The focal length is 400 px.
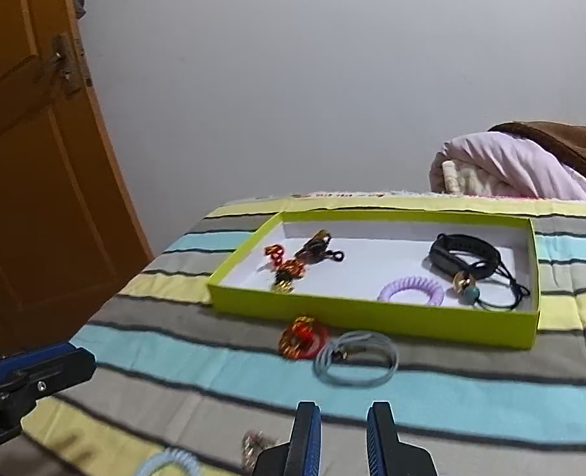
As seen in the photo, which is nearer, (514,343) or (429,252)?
(514,343)

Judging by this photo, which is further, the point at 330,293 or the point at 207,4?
the point at 207,4

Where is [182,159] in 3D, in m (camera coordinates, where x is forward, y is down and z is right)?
(1.396, -0.293, -0.401)

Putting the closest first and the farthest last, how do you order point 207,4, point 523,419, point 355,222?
1. point 523,419
2. point 355,222
3. point 207,4

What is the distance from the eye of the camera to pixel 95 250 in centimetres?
114.8

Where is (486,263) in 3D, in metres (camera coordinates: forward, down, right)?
(0.309, 0.018, 0.162)

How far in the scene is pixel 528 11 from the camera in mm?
1160

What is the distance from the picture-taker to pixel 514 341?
235 mm

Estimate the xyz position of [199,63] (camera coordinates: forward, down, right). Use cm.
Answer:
(125.1, -60.2, -32.7)

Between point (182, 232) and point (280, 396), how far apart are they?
1.334 metres

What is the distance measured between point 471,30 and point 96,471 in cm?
155.6

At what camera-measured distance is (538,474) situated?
0.153 meters

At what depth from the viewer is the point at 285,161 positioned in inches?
55.67

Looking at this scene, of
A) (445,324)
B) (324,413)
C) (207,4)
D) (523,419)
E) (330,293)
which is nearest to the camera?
(523,419)

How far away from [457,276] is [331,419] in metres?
0.156

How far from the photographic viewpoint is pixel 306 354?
282 millimetres

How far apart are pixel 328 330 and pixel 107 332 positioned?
0.239m

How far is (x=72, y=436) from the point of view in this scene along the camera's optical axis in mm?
257

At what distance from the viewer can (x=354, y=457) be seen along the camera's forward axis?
0.199m

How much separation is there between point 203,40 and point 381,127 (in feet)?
2.276

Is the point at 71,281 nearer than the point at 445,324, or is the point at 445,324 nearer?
the point at 445,324

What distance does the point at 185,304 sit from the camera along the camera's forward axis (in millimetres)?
392

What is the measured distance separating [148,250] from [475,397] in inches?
43.31
